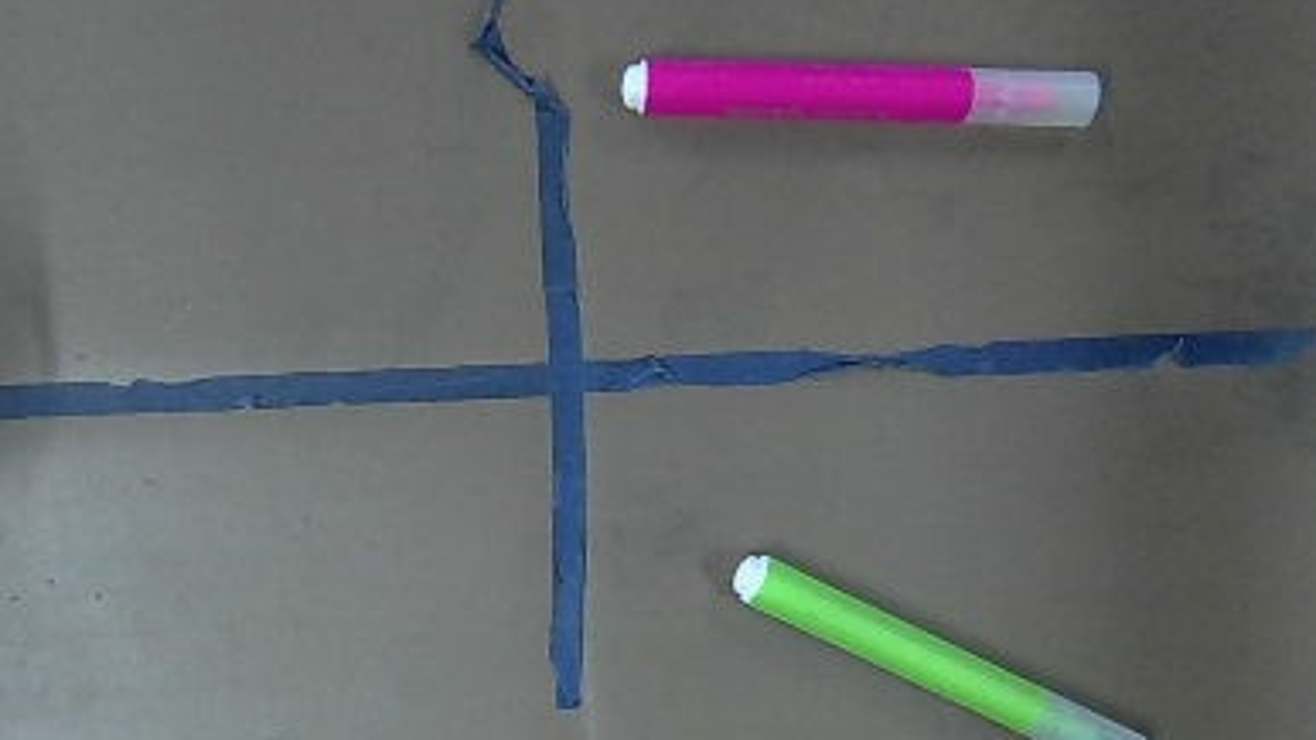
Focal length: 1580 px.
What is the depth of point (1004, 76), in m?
0.448
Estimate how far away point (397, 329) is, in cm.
47.4
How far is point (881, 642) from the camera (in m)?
0.467
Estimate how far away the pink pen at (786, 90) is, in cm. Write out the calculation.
Actual size ≈ 13.6 cm
Edges: (618, 86), (1099, 99)
Size in pixels = √((1099 − 618)² + (99 − 86)²) = 481 px
Distance = focal length × actual size ÷ size in pixels = 1580 × 13.6 ÷ 481 = 44.7 cm
